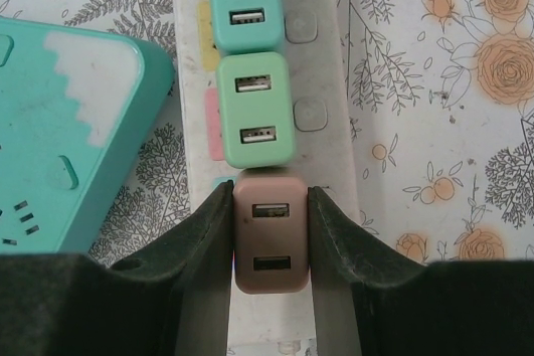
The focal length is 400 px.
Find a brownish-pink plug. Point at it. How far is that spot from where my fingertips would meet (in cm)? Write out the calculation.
Where the fingertips would meet: at (272, 194), depth ~ 14.9 cm
Brownish-pink plug: at (271, 233), depth ~ 13.1 cm
Forward = object depth - fingertip depth = 13.1 - 14.9 = -1.8 cm
Right of the fingertips ~ 0.0 cm
Down from the fingertips ~ 1.1 cm
Distance = sqrt(forward**2 + right**2 + down**2) = sqrt((-1.8)**2 + 0.0**2 + 1.1**2) = 2.1 cm
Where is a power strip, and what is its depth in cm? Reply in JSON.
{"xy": [333, 55], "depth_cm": 19.2}
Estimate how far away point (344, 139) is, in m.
0.190
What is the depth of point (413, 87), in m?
0.223
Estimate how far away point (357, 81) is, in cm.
22.2
